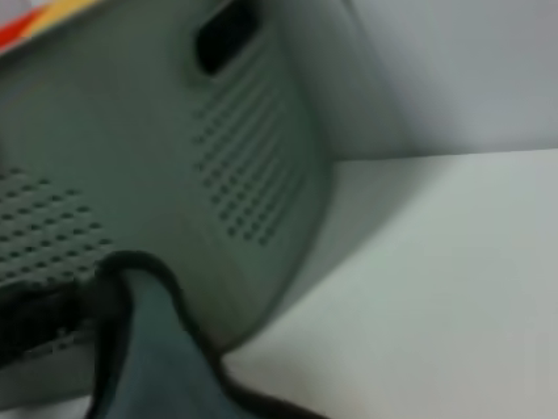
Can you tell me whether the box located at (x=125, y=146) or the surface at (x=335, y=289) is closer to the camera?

The box located at (x=125, y=146)

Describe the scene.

A grey-green container with rows of small holes stands on a white surface near a pale wall, with something red and yellow at its top. In the foreground, a blurry grey-blue object with a black edge partly covers the view.

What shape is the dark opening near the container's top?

It is an elongated shape with rounded corners.

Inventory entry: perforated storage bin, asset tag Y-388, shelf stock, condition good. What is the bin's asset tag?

Y-388

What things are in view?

A grey-green perforated bin, a white surface, a pale wall, and a grey-blue object with a black edge are in view.

